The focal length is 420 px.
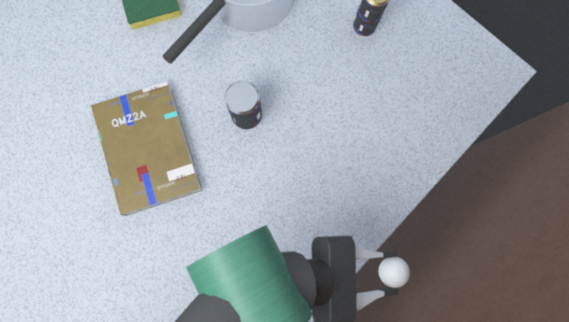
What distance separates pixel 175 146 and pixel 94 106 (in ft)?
0.619

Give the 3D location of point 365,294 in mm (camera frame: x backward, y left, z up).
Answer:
(-603, -117, -193)

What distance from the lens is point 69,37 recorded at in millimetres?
921

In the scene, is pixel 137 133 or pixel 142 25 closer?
pixel 137 133

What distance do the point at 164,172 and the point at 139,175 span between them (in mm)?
50

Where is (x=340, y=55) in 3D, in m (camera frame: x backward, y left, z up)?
(-0.921, -0.124, 0.234)

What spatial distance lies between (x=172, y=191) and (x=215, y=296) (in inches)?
16.27

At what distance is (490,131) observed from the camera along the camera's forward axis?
1520 mm

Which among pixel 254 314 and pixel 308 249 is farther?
pixel 308 249

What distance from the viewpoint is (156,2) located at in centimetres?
90.4

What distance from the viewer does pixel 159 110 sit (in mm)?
860

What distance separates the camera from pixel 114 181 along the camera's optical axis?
32.84 inches

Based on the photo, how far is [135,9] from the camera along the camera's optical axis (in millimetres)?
901

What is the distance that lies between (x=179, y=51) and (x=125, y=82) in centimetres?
20.2

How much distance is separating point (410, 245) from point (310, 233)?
1.198 feet

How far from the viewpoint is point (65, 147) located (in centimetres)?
87.8

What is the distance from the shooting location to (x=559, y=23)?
159.7 centimetres

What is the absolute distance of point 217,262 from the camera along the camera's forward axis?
1.493 feet

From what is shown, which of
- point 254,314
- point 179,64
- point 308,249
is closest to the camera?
point 254,314

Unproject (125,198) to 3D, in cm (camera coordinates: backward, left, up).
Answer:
(-82.9, 31.6, -7.4)

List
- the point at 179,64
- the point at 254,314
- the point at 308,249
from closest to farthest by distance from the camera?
the point at 254,314 < the point at 308,249 < the point at 179,64

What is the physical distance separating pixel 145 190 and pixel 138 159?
2.50 inches

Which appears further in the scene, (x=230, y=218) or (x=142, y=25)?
(x=142, y=25)
